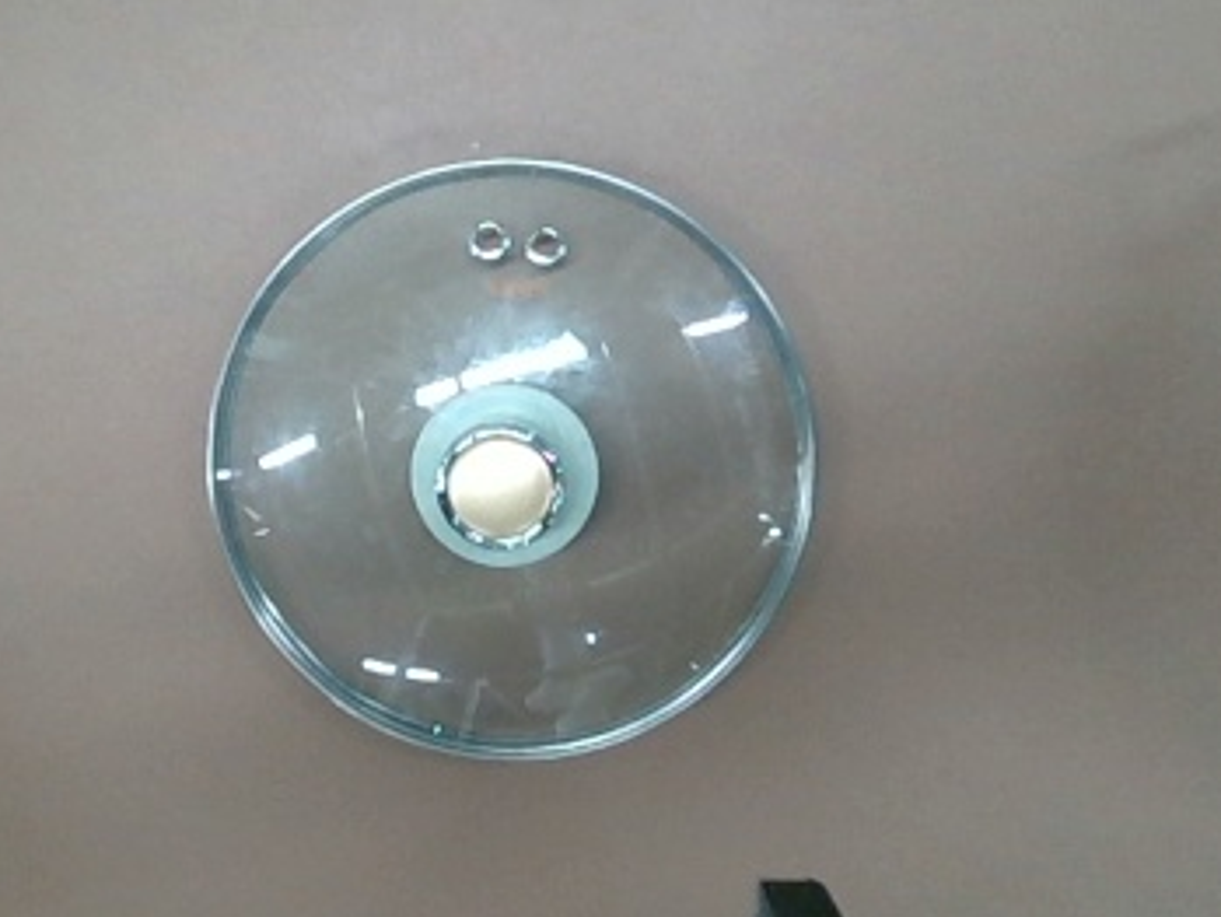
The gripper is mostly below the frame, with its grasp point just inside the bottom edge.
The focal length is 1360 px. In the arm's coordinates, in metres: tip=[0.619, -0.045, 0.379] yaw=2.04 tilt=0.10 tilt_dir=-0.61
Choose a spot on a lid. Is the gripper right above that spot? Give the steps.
Lid: pixel (516, 428)
Where the gripper would land: (497, 444)
Offset right in the image: about 0.006 m
Offset up in the image: about 0.005 m
Image right, in the arm's axes = (cos(yaw), sin(yaw)) = (cos(2.04), sin(2.04)) = (-0.452, 0.892)
Image up, in the arm's axes = (-sin(yaw), cos(yaw)) = (-0.892, -0.452)
Move = offset right * image right + offset up * image up = 0.006 * (-0.452, 0.892) + 0.005 * (-0.892, -0.452) = (-0.007, 0.003) m
Target = tip + move = (0.619, -0.045) + (-0.007, 0.003) = (0.612, -0.042) m
Distance to move = sqrt((-0.007)^2 + 0.003^2) = 0.008 m
Lined up (within 0.02 m)? 0.008 < 0.02, so yes
